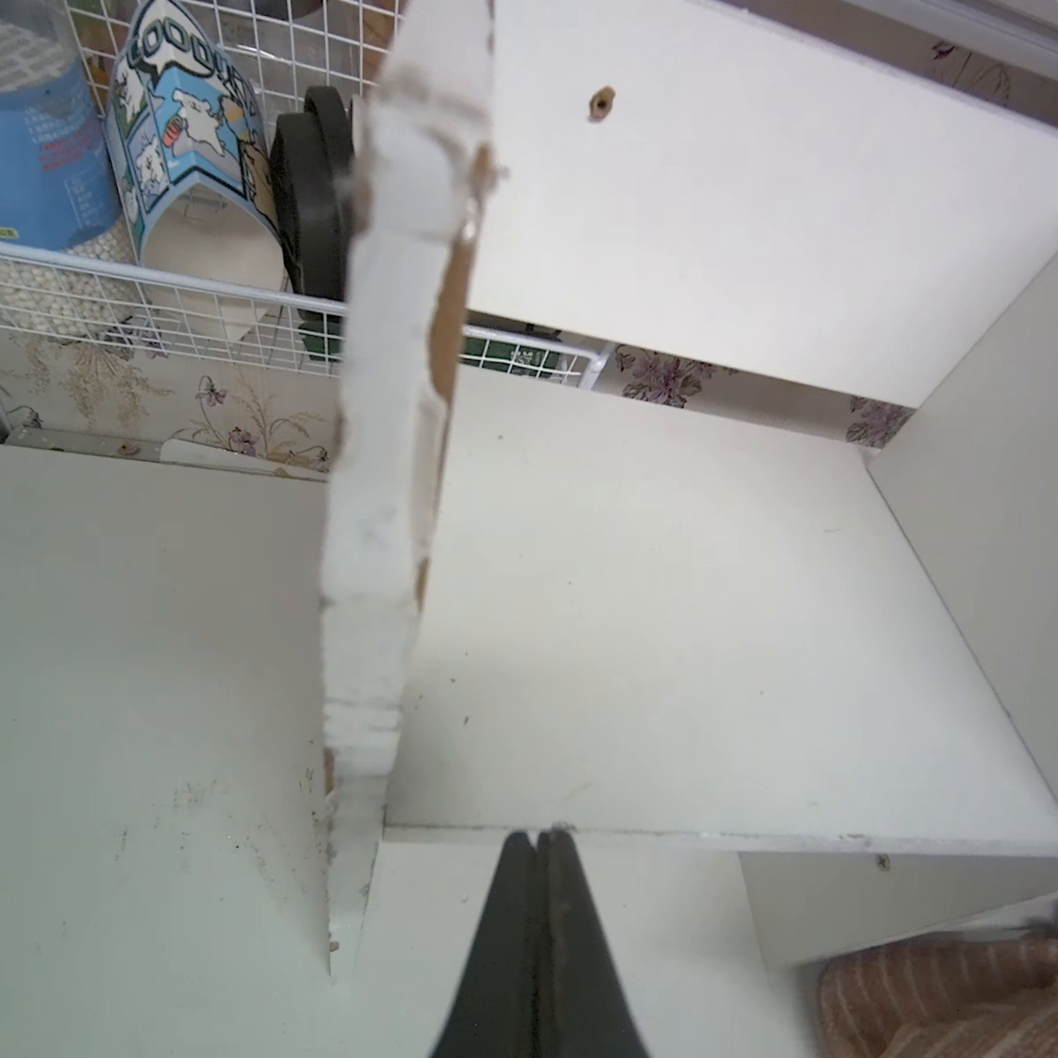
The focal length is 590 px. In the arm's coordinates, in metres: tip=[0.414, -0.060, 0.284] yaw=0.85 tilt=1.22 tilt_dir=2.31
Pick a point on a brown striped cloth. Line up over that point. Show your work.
Brown striped cloth: at (1054, 994)
Going straight down, the gripper lands at: (384, 1018)
Gap right in the picture ≈ 0.276 m
Gap up in the picture ≈ 0.003 m
Picture right, in the arm's axes = (cos(yaw), sin(yaw)) = (cos(0.85), sin(0.85)) = (0.660, 0.751)
Picture up, in the arm's axes = (-sin(yaw), cos(yaw)) = (-0.751, 0.660)
Move = gap right * picture right + gap up * picture up = 0.276 * (0.660, 0.751) + 0.003 * (-0.751, 0.660) = (0.180, 0.209) m
New position = tip + move = (0.414, -0.060) + (0.180, 0.209) = (0.594, 0.149) m
Length of the move = sqrt(0.180^2 + 0.209^2) = 0.276 m
Lined up already (within 0.02 m)? 0.276 >= 0.02, so no
